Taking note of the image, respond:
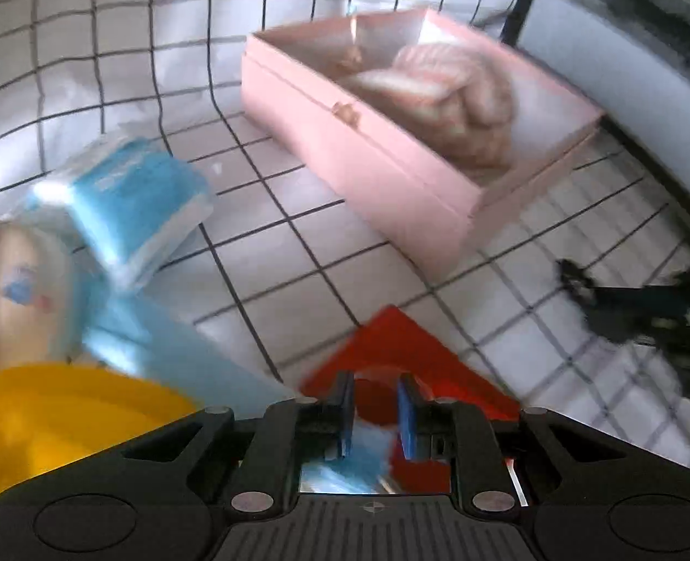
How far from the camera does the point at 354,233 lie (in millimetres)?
227

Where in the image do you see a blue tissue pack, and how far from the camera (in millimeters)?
(141, 197), 172 millimeters

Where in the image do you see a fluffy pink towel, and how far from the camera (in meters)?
(459,87), 0.244 meters

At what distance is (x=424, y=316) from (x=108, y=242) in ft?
0.519

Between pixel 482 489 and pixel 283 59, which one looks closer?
pixel 482 489

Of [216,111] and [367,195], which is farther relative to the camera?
[216,111]

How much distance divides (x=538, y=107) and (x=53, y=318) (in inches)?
14.48

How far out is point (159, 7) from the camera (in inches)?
9.14

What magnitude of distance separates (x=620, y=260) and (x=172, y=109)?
13.80 inches

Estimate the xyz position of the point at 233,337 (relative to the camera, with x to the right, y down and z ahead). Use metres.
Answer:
(-0.052, 0.026, 0.182)

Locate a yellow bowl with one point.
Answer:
(54, 416)

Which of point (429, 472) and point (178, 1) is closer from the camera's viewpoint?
point (429, 472)

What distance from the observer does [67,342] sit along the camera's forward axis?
0.527 feet

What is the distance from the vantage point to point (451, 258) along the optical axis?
201 mm

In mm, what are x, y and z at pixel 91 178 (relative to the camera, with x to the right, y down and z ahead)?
(-125, -50, 168)

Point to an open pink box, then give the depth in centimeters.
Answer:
[371, 153], 20.2 centimeters

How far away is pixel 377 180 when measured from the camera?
0.688 feet

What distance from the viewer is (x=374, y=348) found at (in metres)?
0.188

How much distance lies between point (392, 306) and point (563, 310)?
0.348 ft

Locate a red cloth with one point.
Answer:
(415, 345)

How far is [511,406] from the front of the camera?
0.587 ft

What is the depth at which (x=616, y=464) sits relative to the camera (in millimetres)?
60
